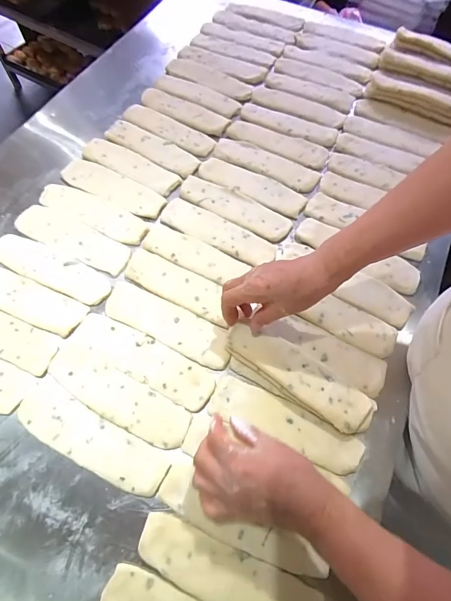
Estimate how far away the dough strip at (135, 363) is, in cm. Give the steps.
Opposite edges: (80, 324), (210, 397)
Actual size ≈ 20.2 cm
Apparent size = √((210 − 80)² + (397 − 324)²) = 149 px
Focal length ≈ 350 px
Distance from the camera = focal length × actual size / apparent size = 350 × 20.2 / 149 = 47.4 cm
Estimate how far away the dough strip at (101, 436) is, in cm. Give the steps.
Opposite edges: (25, 397), (161, 483)
Actual size ≈ 19.7 cm
Apparent size = √((161 − 25)² + (483 − 397)²) = 161 px
Distance from the camera = focal length × actual size / apparent size = 350 × 19.7 / 161 = 42.8 cm
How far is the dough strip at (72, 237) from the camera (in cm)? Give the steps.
Opposite edges: (20, 214), (127, 263)
Actual size ≈ 18.7 cm
Apparent size = √((127 − 20)² + (263 − 214)²) = 118 px
Distance from the camera = focal length × actual size / apparent size = 350 × 18.7 / 118 = 55.5 cm
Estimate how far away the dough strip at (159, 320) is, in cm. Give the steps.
Opposite edges: (110, 294), (229, 357)
Actual size ≈ 19.2 cm
Apparent size = √((229 − 110)² + (357 − 294)²) = 135 px
Distance from the camera = focal length × actual size / apparent size = 350 × 19.2 / 135 = 49.8 cm
